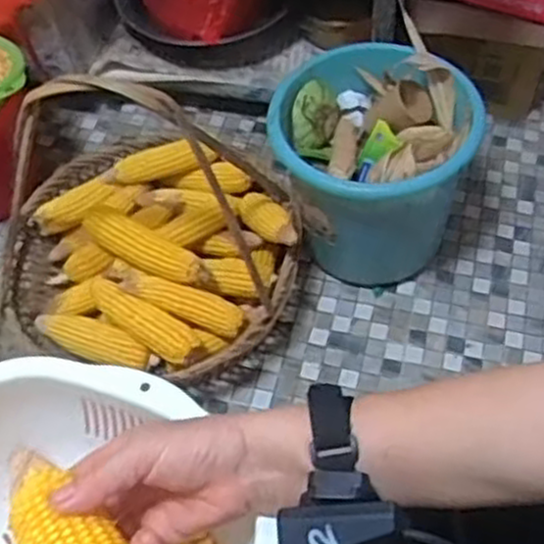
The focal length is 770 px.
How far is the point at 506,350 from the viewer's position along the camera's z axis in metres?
1.132

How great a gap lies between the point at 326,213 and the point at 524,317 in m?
0.350

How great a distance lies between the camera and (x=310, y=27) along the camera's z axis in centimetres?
129.8

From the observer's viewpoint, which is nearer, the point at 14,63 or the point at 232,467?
the point at 232,467

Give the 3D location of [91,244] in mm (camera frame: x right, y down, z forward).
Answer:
(-271, -44, 1191)

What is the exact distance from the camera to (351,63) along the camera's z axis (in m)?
1.116

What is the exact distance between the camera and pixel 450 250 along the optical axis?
1220 mm

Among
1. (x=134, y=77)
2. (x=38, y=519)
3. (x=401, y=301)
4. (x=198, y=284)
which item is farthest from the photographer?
(x=134, y=77)

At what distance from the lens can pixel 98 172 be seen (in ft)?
4.098

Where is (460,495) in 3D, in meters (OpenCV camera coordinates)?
(0.109, 0.128, 0.449)

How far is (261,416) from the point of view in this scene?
47.4 centimetres

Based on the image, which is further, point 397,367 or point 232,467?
point 397,367

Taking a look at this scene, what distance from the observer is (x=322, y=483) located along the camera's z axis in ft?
1.436

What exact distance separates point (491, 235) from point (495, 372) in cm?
82.1

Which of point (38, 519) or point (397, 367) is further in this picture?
point (397, 367)

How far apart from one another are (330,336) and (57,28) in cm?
66.6

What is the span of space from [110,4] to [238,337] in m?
0.652

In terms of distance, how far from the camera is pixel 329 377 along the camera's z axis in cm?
112.4

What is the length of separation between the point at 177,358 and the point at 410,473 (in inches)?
26.40

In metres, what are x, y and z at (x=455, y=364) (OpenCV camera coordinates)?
(0.271, 0.134, 1.132)

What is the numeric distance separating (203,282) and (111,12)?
56.8 cm

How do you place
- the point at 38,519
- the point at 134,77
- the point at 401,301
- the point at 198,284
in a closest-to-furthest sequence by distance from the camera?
the point at 38,519, the point at 198,284, the point at 401,301, the point at 134,77

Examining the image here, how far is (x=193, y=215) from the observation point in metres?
1.165
